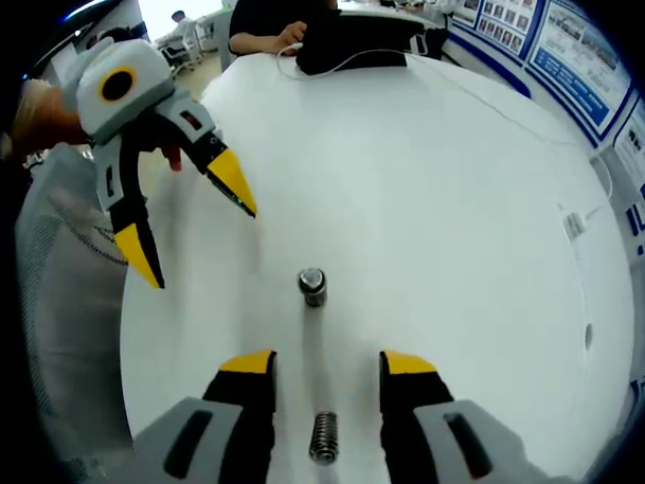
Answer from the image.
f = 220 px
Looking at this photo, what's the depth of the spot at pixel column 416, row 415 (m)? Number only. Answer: 0.048
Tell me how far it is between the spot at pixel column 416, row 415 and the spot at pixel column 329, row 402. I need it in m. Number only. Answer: 0.104
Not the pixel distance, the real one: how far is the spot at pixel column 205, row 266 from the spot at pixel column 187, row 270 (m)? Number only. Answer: 0.020
